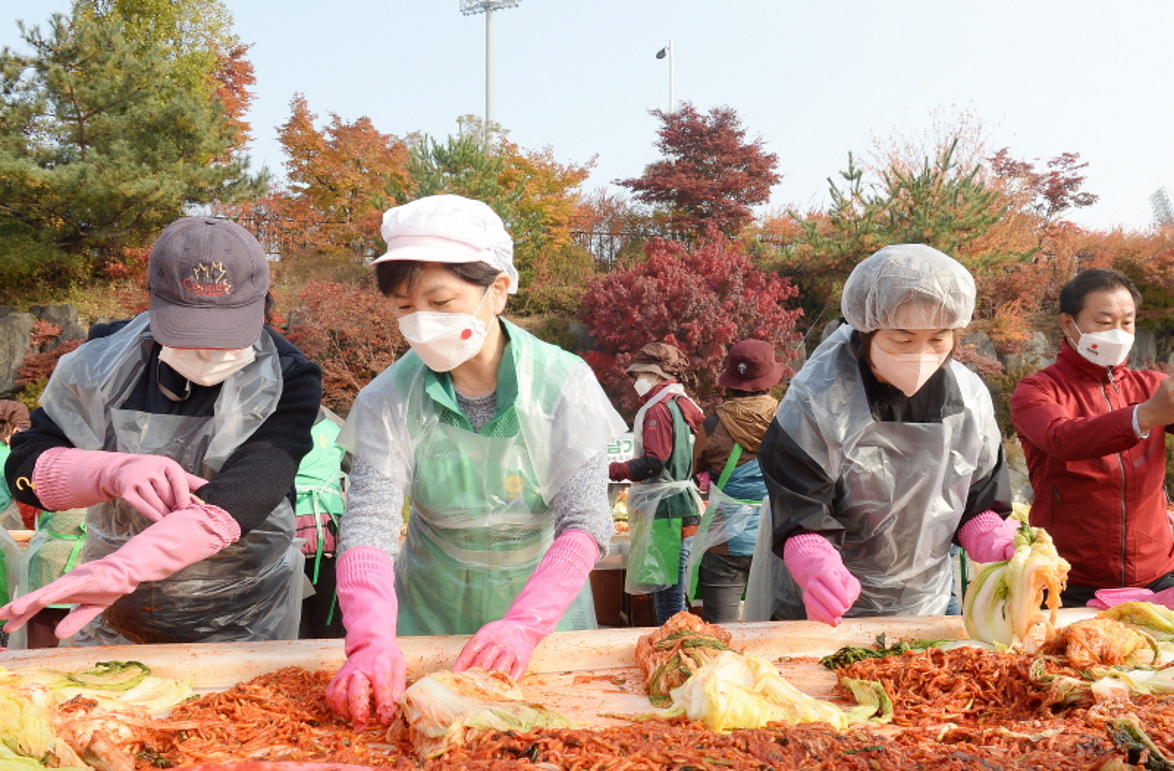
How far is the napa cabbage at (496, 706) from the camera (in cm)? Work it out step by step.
Edge pixels: (415, 752), (567, 718)
True span ≈ 34.2 cm
Span in pixels = √((567 - 415)² + (752 - 718)²) = 156 px
Focal length ≈ 870 px
Depth = focal length × true span / span in pixels = 870 × 34.2 / 156 = 190.7 cm
